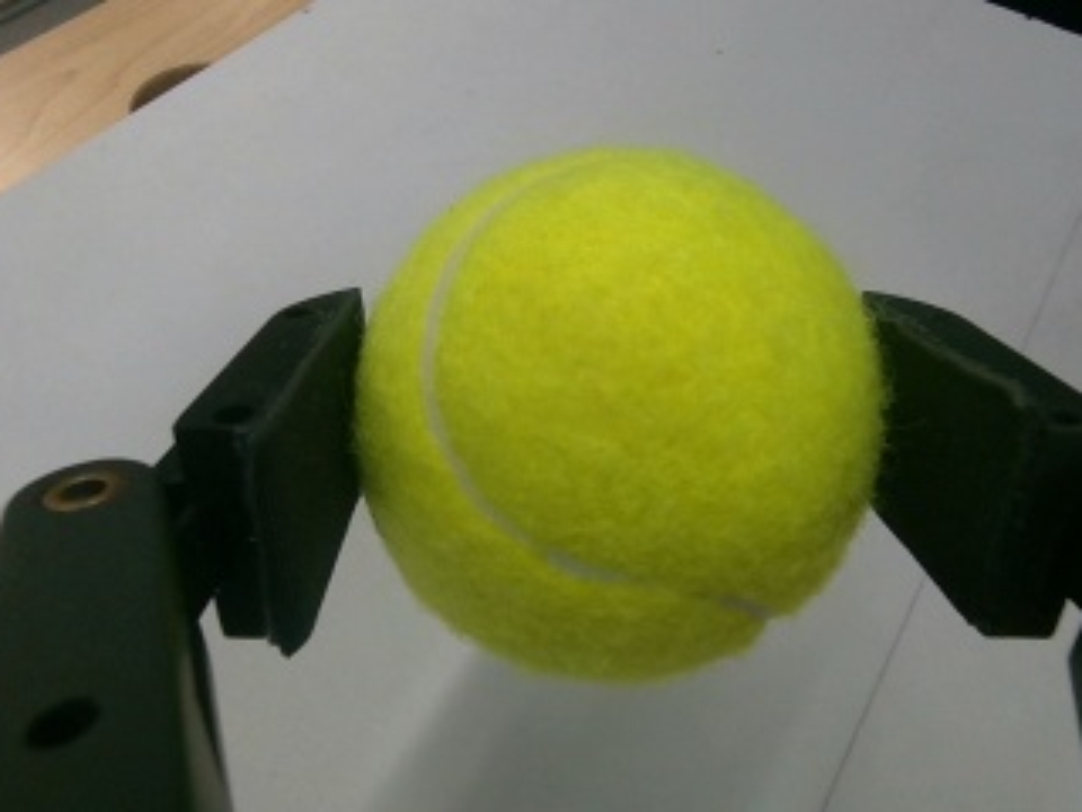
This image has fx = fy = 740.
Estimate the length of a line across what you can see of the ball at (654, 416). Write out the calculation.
Actual size ~ 6.8 cm
Edge pixels: (356, 416), (880, 416)
Apparent size = 880 - 356 = 524 px
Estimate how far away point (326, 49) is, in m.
0.29
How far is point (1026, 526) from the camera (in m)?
0.08
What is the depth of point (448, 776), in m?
0.16
